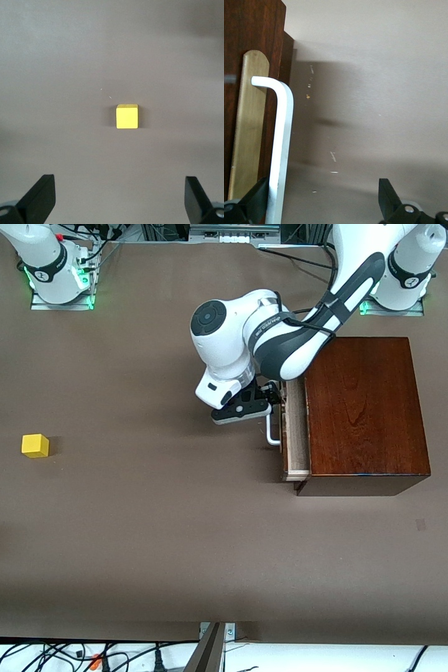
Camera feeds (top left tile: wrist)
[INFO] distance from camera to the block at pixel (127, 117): 20.3 in
